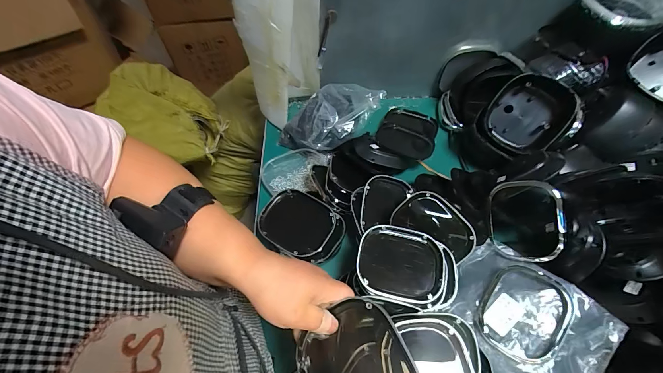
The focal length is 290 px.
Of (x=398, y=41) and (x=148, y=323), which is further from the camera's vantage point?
(x=398, y=41)

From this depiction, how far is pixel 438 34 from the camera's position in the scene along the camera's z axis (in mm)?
705

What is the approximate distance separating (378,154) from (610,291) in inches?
17.62

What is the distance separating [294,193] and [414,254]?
0.847ft

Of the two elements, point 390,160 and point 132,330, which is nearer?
point 132,330

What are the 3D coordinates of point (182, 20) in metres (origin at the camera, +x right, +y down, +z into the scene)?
(-0.900, -1.003, 1.760)

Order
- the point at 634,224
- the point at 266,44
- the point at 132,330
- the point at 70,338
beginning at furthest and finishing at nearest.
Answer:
the point at 266,44 > the point at 634,224 > the point at 132,330 > the point at 70,338

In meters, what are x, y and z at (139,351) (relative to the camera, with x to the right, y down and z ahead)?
(-0.116, 0.099, 0.175)

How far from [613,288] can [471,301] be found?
0.200 m

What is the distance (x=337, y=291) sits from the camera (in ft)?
1.013

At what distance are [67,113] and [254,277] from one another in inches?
9.09

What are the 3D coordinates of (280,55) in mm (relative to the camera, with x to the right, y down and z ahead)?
(-114, -293, 649)

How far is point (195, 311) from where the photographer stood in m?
0.233

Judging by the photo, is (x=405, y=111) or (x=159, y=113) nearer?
(x=405, y=111)

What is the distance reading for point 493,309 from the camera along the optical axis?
492 mm

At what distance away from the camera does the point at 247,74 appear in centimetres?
106.7

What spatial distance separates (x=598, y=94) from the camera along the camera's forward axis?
604 millimetres

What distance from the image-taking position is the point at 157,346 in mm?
186

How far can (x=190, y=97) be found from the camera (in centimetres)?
110.7

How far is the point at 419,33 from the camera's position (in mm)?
701

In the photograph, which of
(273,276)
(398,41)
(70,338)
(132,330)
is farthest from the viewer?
(398,41)

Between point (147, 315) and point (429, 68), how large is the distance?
806 millimetres

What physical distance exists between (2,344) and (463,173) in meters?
0.662
